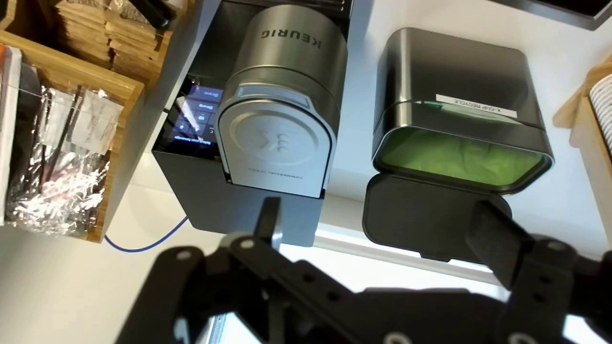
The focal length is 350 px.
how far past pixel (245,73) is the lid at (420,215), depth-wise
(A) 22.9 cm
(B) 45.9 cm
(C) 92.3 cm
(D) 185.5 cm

(A) 22.9 cm

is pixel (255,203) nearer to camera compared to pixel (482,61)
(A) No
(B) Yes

(B) Yes

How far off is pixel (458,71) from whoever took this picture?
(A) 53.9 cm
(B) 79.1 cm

(A) 53.9 cm

